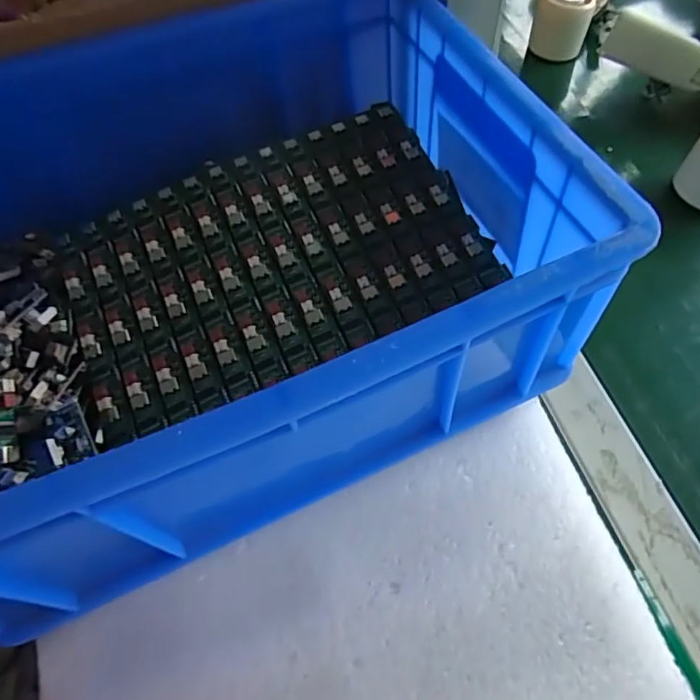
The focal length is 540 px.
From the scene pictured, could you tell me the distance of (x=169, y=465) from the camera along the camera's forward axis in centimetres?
17.8

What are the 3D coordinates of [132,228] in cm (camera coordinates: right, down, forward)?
(-12.5, -7.2, 32.3)

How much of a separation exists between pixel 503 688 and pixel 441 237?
0.218 meters

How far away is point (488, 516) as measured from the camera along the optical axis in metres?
0.277

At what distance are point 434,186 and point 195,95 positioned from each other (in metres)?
0.163

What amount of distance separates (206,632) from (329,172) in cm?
24.8

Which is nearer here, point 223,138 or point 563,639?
point 563,639

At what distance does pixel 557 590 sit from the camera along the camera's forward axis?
257mm

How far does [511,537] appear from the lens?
271 millimetres

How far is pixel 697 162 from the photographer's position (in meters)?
0.399

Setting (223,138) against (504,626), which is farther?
(223,138)

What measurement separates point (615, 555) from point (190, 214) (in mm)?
293

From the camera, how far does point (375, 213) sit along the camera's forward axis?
303 millimetres

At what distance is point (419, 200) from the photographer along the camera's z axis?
0.304 meters

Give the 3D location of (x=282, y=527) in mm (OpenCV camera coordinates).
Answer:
(-32, 88, 280)

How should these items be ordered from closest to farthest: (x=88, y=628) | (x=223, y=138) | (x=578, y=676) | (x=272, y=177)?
1. (x=578, y=676)
2. (x=88, y=628)
3. (x=272, y=177)
4. (x=223, y=138)

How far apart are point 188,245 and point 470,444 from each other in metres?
0.193

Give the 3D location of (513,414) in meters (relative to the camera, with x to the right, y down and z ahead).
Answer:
(0.094, 0.036, 0.302)

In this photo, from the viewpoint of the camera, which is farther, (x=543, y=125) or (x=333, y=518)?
(x=333, y=518)

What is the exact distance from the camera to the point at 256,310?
28.8 cm

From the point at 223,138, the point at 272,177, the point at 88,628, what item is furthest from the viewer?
the point at 223,138

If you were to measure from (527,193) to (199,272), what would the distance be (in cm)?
18.2

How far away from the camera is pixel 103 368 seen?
0.294m
